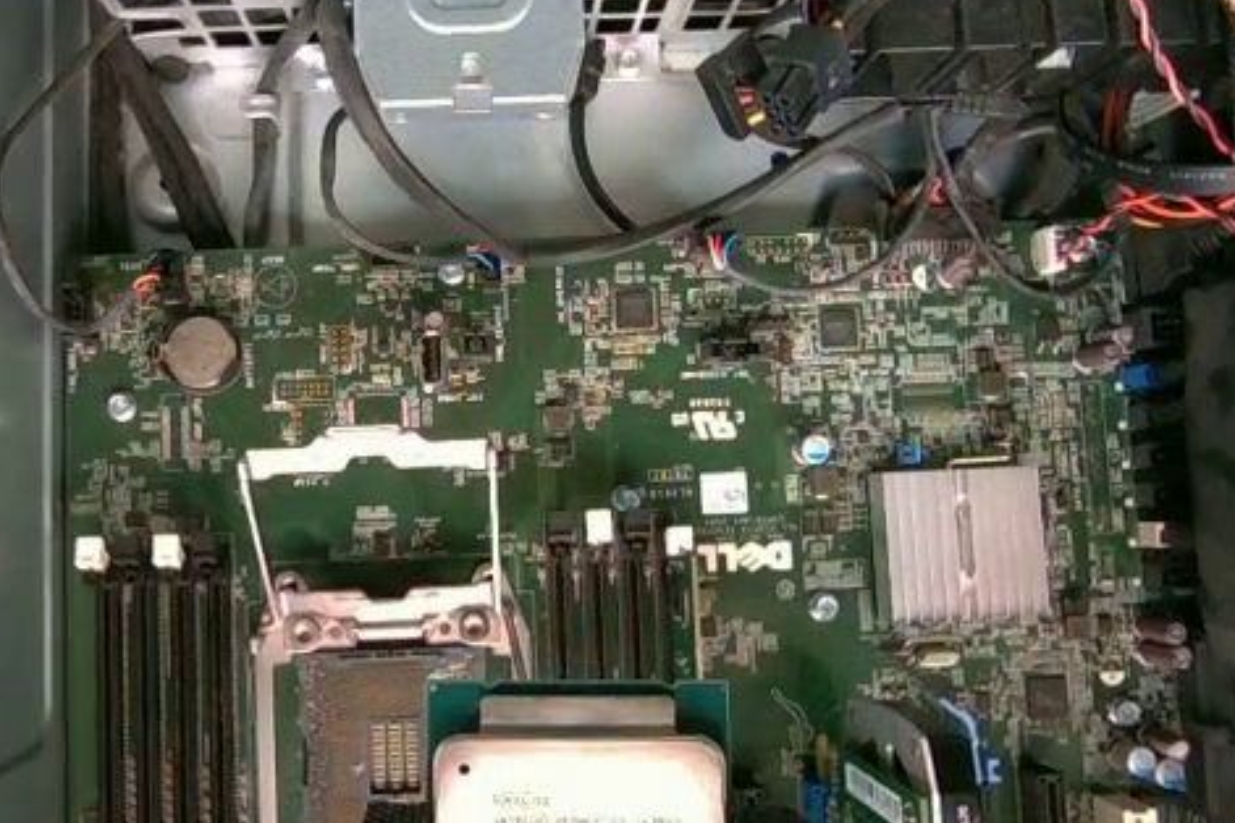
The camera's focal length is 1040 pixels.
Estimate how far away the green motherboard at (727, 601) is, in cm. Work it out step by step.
Actual span ≈ 30.1 cm
Endpoints: (69, 601), (1141, 601)
Apparent span = 1141 - 69 = 1072 px
Distance = focal length * actual span / apparent span = 1040 * 30.1 / 1072 = 29.2 cm
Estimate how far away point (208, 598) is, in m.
0.286
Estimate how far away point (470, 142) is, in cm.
31.4
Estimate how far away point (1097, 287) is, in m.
0.299
